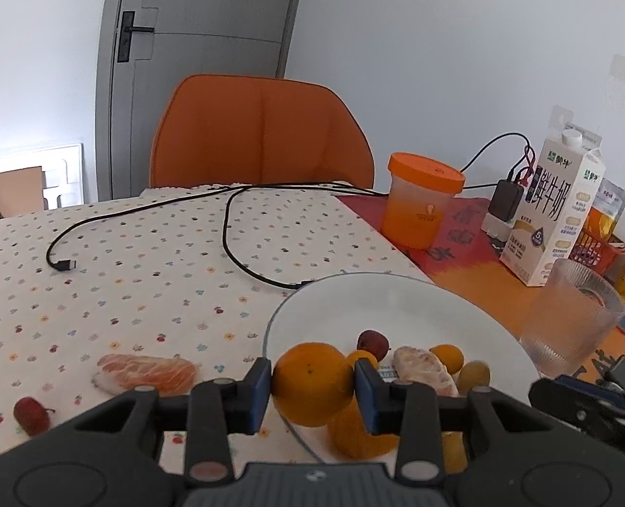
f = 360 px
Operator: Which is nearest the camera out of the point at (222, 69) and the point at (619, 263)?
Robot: The point at (619, 263).
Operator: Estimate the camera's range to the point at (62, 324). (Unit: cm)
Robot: Approximately 23.5 centimetres.
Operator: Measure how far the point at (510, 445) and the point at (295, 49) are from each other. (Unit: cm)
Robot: Approximately 178.2 centimetres.
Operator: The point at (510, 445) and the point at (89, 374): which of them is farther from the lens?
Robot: The point at (89, 374).
